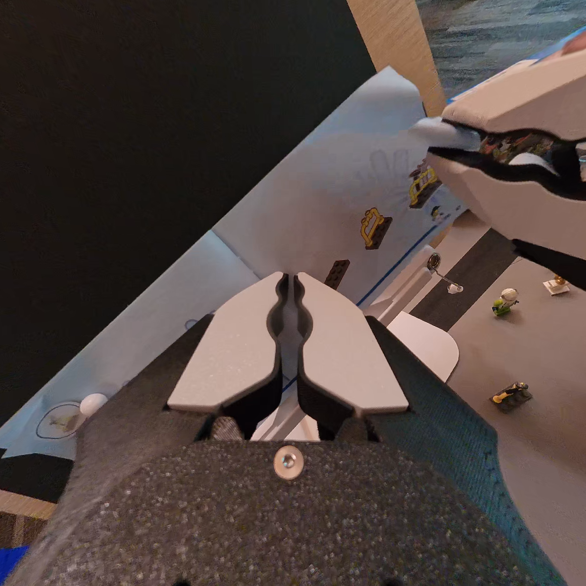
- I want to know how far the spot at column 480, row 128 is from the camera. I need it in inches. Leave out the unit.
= 3.7
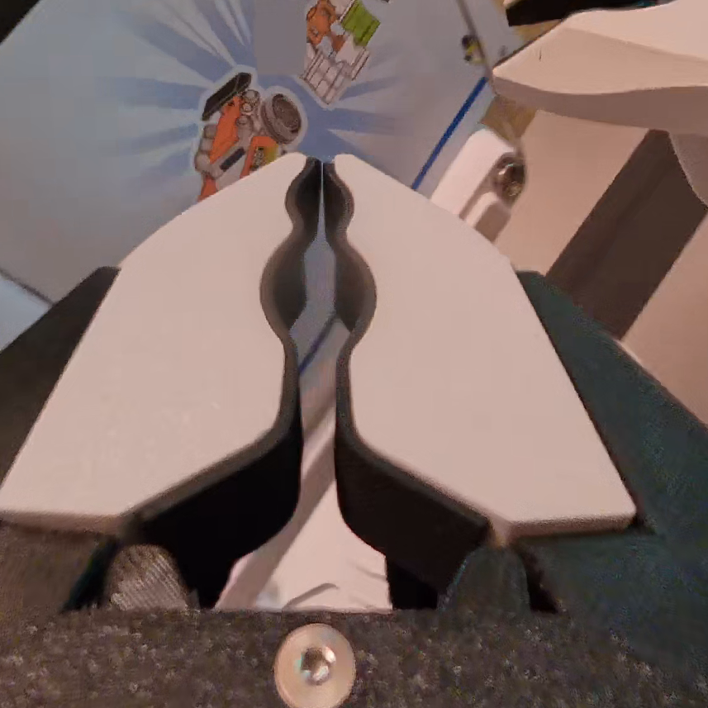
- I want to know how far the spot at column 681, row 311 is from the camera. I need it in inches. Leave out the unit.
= 12.6
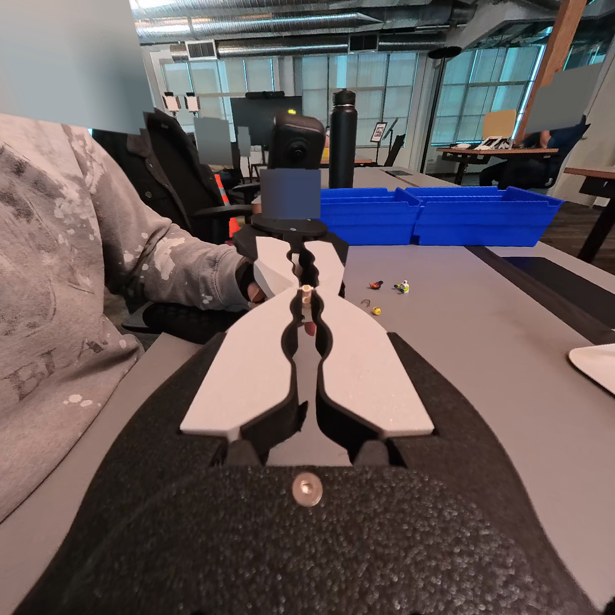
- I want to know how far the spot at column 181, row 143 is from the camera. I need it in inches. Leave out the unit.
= 42.2
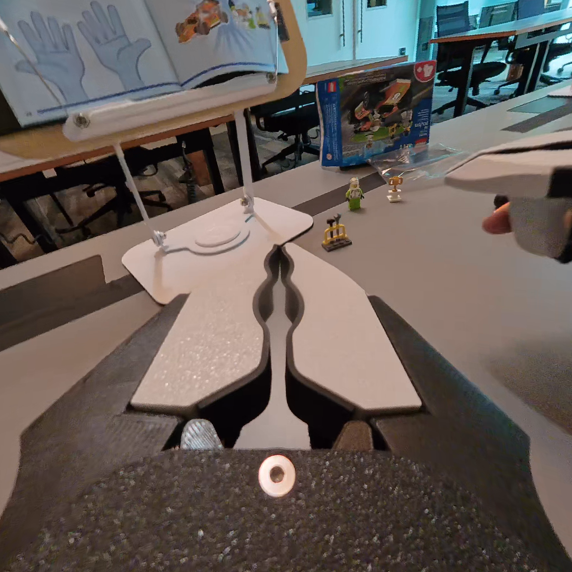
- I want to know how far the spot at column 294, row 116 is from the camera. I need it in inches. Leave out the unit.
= 88.2
